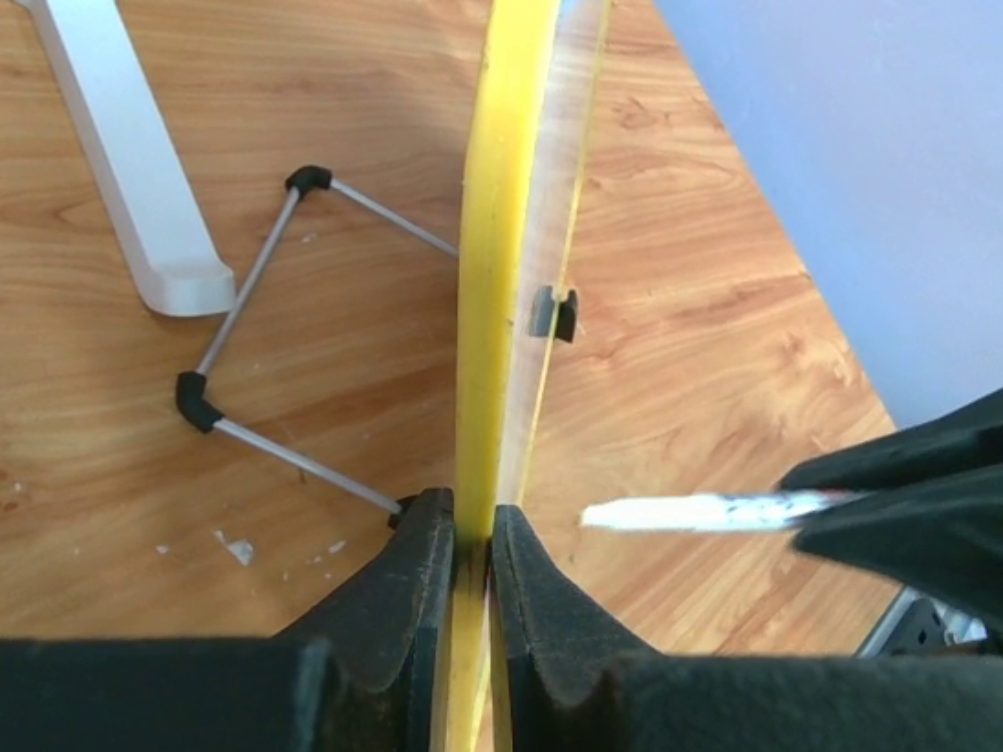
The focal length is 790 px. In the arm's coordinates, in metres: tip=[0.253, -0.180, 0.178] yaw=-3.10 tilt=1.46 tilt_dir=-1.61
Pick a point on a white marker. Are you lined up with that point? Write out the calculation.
White marker: at (705, 513)
Going straight down, the gripper lands at: (190, 684)
Offset right in the picture ≈ 0.077 m
Offset up in the picture ≈ 0.025 m
Picture right, in the arm's axes = (cos(yaw), sin(yaw)) = (cos(-3.10), sin(-3.10)) = (-0.999, -0.042)
Picture up, in the arm's axes = (-sin(yaw), cos(yaw)) = (0.042, -0.999)
Move = offset right × picture right + offset up × picture up = 0.077 × (-0.999, -0.042) + 0.025 × (0.042, -0.999) = (-0.076, -0.028) m
Target = tip + move = (0.253, -0.180) + (-0.076, -0.028) = (0.177, -0.208) m
Length of the move = √((-0.076)² + (-0.028)²) = 0.081 m
Lined up (within 0.02 m)? 0.081 ≥ 0.02, so no
